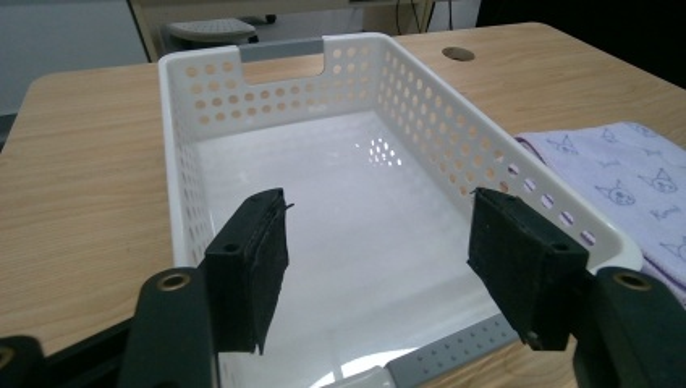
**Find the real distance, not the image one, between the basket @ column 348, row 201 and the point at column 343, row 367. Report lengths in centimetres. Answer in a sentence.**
From the basket @ column 348, row 201 to the point at column 343, row 367 it is 13.1 centimetres.

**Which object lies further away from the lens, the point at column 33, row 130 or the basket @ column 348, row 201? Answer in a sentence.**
In this photo, of the point at column 33, row 130 and the basket @ column 348, row 201, the more distant one is the point at column 33, row 130.

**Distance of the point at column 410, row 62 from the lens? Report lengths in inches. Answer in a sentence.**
The camera is separated from the point at column 410, row 62 by 12.2 inches.

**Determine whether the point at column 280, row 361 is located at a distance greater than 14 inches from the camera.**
No.

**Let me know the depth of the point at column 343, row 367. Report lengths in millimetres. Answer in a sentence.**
Relative to the camera, the point at column 343, row 367 sits at a depth of 199 millimetres.

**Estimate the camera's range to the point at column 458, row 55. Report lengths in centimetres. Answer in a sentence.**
Along the camera's viewing axis, the point at column 458, row 55 is 51.6 centimetres out.

